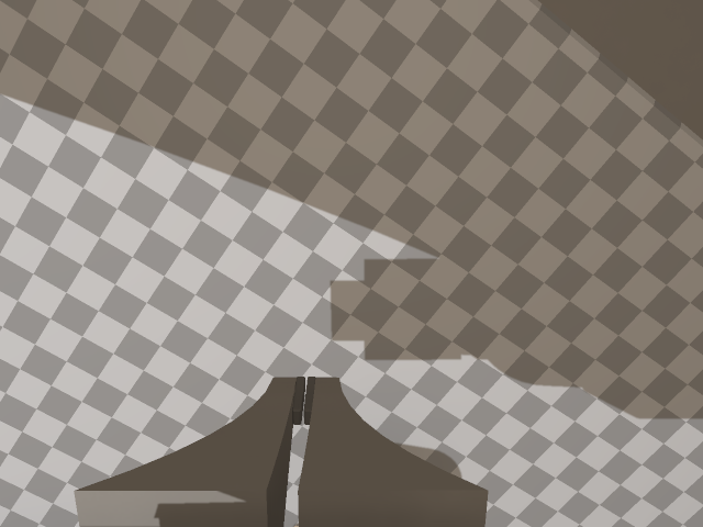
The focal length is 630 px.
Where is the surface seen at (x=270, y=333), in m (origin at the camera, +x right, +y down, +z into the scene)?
(-0.029, 0.025, 0.227)

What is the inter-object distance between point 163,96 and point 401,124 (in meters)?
0.075

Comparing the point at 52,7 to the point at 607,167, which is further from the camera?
the point at 607,167

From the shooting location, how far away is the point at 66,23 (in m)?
0.188

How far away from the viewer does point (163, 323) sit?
0.224 metres

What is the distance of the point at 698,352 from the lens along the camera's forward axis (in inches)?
9.28

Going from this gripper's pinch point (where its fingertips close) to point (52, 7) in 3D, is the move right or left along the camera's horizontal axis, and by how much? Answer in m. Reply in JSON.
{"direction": "left", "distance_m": 0.076}

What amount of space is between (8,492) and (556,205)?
0.235 meters

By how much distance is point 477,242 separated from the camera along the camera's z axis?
0.217 meters

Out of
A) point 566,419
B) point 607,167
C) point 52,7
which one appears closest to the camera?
point 52,7

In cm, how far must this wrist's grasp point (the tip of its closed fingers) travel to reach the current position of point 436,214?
7.5

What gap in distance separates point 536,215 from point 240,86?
0.350 ft

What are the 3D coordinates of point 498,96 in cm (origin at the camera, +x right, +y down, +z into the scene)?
(4.6, -5.3, 19.9)

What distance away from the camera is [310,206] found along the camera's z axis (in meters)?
0.211

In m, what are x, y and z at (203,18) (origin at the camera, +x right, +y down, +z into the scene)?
(-0.044, -0.073, 0.188)

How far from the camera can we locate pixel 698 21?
812 mm

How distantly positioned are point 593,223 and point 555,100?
0.045 metres

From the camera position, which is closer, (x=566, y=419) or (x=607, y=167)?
(x=607, y=167)

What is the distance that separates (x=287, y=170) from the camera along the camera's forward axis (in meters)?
0.206

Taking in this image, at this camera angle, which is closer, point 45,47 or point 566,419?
point 45,47

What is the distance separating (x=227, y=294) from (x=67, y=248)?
56 millimetres

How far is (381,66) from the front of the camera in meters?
0.195

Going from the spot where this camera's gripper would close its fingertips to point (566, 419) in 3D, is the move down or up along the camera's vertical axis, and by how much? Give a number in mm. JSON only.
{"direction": "down", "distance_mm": 28}

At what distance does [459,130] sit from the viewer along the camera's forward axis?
203 mm

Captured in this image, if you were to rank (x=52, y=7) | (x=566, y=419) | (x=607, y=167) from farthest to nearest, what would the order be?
(x=566, y=419), (x=607, y=167), (x=52, y=7)

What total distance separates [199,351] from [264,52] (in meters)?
0.107

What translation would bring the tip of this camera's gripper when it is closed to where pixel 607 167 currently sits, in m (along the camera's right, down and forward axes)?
(0.098, -0.065, 0.034)
